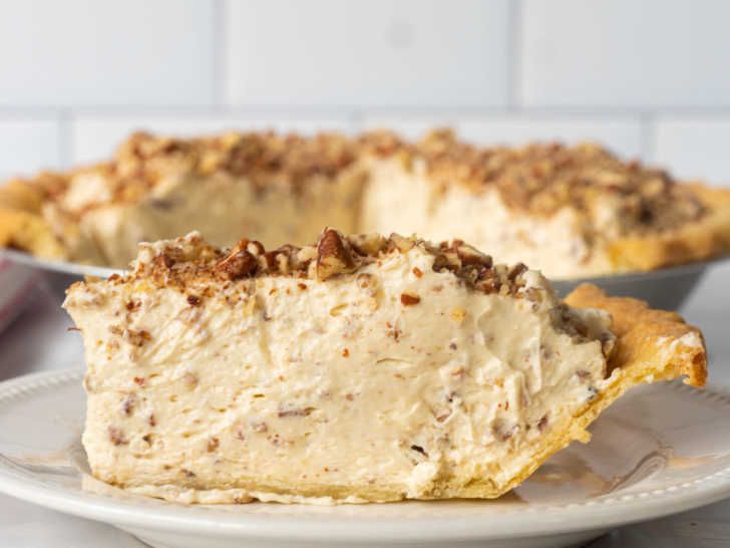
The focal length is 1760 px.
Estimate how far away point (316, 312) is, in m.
0.340
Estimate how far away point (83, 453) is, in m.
0.353
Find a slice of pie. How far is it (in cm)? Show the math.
Position in the image: (350, 369)
Endpoints: (89, 374), (701, 359)
Size in pixels = √((701 − 89)² + (374 − 359)²) = 612 px
True size ≈ 11.9 cm
Depth = focal length × true size ÷ size in pixels = 1760 × 11.9 ÷ 612 = 34.2 cm
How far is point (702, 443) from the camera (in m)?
0.344
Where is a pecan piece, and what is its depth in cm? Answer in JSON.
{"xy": [333, 255], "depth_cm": 33.6}
